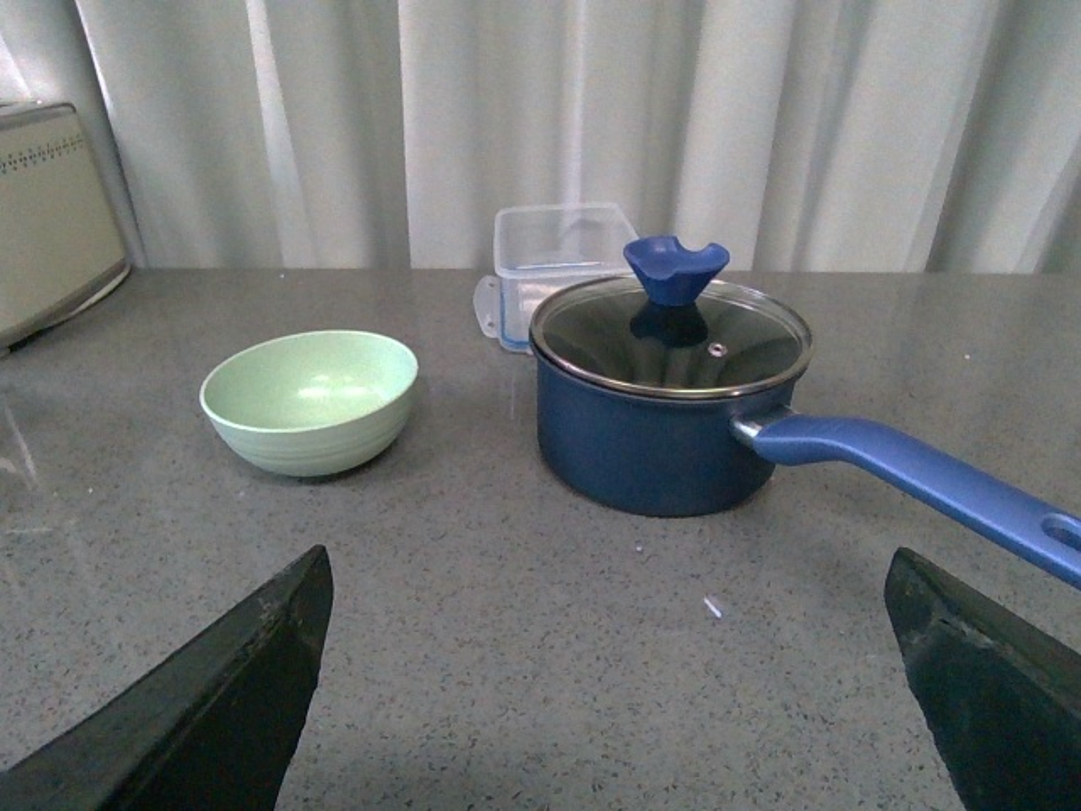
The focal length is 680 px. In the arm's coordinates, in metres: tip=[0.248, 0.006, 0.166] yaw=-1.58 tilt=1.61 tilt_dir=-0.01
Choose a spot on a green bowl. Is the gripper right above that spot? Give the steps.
Green bowl: at (313, 401)
Going straight down, the gripper lands: below the image
Offset right in the image ≈ -0.181 m
Offset up in the image ≈ 0.356 m
Image right, in the arm's axes = (cos(yaw), sin(yaw)) = (cos(-1.58), sin(-1.58)) = (-0.009, -1.000)
Image up, in the arm's axes = (-sin(yaw), cos(yaw)) = (1.000, -0.009)
Move = offset right × image right + offset up × image up = -0.181 × (-0.009, -1.000) + 0.356 × (1.000, -0.009) = (0.358, 0.178) m
New position = tip + move = (0.248, 0.006) + (0.358, 0.178) = (0.606, 0.184) m
Distance to move = √(0.358² + 0.178²) = 0.400 m
Lined up (within 0.02 m)? 0.400 ≥ 0.02, so no
